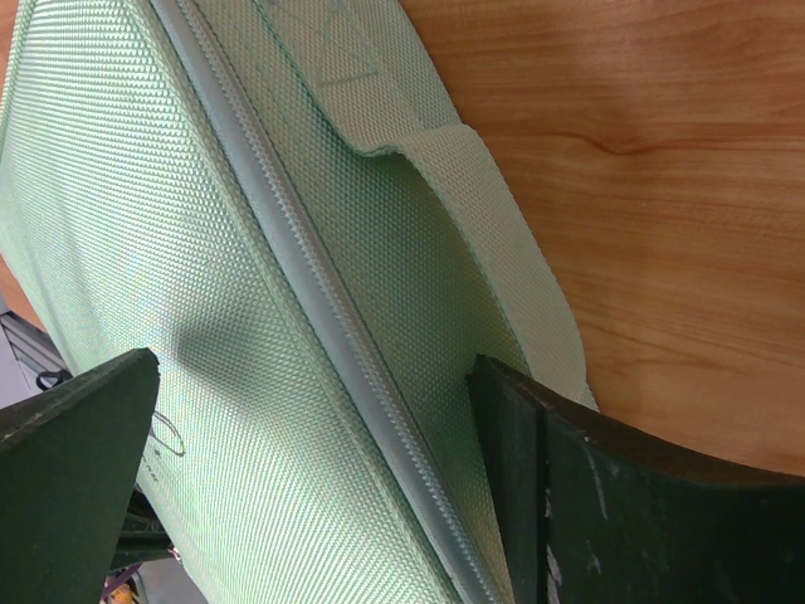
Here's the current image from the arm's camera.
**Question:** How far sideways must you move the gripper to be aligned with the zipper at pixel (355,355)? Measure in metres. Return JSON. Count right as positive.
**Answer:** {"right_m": 0.011}

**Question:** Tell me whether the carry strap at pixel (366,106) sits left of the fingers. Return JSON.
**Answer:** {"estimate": false}

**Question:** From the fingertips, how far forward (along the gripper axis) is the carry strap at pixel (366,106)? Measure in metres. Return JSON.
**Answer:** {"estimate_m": 0.039}

